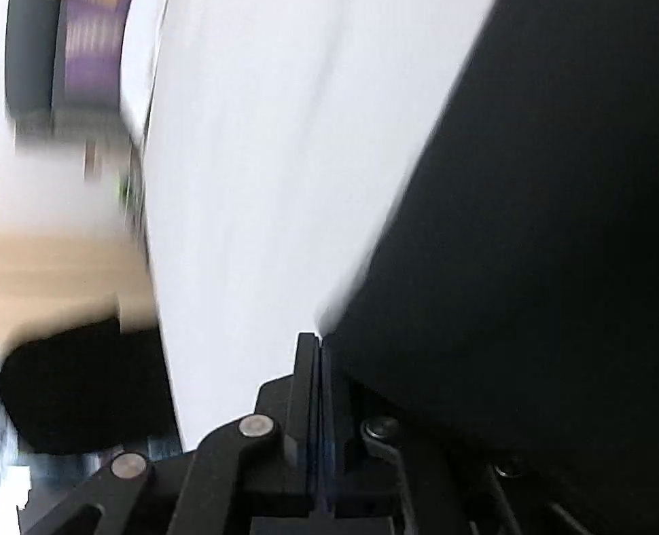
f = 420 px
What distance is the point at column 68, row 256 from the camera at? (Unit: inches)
about 71.7 in
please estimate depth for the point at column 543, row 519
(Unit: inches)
about 2.3 in
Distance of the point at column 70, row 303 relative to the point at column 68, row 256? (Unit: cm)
about 34.9 cm
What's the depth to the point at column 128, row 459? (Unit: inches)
about 3.0 in
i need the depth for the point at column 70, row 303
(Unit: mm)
about 1603 mm
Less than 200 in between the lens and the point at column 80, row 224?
yes
